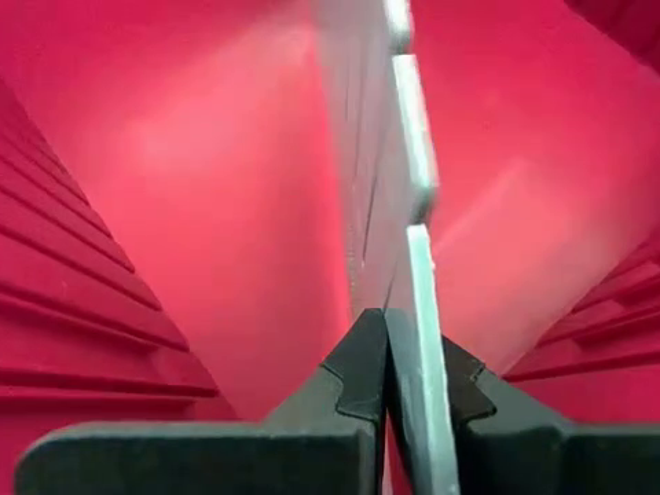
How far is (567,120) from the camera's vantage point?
0.293m

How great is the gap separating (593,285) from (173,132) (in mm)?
291

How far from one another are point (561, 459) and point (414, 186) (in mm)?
39

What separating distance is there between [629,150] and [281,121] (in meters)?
0.232

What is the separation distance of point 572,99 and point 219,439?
1.103 feet

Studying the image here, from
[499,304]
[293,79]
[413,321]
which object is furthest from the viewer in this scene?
[293,79]

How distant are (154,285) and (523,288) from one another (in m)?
0.226

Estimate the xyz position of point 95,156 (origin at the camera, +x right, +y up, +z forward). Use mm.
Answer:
(-164, 64, 317)

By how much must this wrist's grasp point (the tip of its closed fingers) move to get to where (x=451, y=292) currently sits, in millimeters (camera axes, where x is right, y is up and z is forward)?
(59, -7, 157)

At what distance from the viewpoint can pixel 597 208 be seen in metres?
0.273

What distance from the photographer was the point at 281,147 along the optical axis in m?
0.305

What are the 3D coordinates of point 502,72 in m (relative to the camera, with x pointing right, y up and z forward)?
(0.122, 0.124, 0.309)

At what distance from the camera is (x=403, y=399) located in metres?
0.079

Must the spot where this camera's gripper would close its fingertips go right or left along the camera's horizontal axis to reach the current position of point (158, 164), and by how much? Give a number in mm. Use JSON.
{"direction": "left", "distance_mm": 132}

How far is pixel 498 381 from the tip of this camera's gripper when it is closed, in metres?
0.043

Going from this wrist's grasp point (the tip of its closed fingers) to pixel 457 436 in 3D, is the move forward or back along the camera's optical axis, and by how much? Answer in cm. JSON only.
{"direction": "back", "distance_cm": 5.1}

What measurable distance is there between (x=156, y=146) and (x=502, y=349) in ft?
0.865

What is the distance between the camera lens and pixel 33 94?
0.336m

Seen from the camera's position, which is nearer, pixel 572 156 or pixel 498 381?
pixel 498 381

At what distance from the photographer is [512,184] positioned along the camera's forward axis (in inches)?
11.21

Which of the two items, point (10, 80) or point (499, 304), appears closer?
point (499, 304)

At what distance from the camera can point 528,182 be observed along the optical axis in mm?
284

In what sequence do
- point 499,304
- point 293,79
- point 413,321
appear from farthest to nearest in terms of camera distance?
point 293,79, point 499,304, point 413,321

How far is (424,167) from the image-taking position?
2.49 inches

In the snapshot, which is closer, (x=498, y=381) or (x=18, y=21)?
(x=498, y=381)

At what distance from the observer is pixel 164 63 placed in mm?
334

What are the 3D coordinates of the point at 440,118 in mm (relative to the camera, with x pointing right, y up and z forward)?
(76, 87, 301)
